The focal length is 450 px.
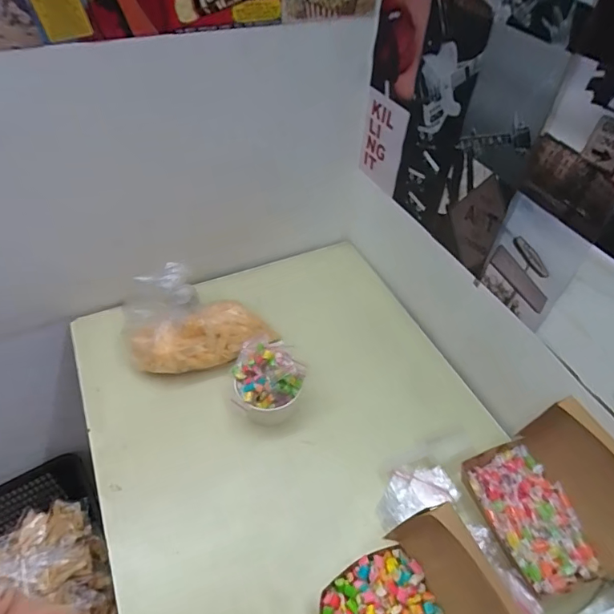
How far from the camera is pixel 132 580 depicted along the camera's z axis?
1.813ft

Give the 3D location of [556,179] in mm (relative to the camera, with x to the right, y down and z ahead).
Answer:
(279, -142, 500)

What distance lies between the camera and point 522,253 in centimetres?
57.6

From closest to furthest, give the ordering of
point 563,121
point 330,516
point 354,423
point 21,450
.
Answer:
point 563,121
point 330,516
point 354,423
point 21,450

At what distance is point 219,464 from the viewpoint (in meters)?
0.674

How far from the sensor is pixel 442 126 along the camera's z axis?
641mm

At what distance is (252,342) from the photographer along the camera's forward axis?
27.33 inches

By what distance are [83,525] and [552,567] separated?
992mm

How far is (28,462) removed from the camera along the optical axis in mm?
1044

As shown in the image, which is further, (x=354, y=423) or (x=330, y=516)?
(x=354, y=423)

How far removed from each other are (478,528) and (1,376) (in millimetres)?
912

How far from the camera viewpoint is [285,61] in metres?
0.706

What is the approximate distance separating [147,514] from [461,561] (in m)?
0.413

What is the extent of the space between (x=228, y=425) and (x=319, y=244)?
46.0cm

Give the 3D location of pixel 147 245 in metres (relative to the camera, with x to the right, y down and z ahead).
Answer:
(-0.296, -0.114, 0.831)

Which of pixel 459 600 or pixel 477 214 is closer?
pixel 459 600

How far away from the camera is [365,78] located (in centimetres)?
76.0

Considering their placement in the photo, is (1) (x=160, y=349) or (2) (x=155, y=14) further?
(1) (x=160, y=349)

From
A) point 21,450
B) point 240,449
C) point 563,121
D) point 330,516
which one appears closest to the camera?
point 563,121

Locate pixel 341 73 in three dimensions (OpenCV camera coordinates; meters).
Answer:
(0.059, -0.392, 0.749)

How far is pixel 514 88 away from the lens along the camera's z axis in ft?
1.688

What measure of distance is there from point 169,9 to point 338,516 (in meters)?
0.718

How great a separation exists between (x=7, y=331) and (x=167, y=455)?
16.81 inches
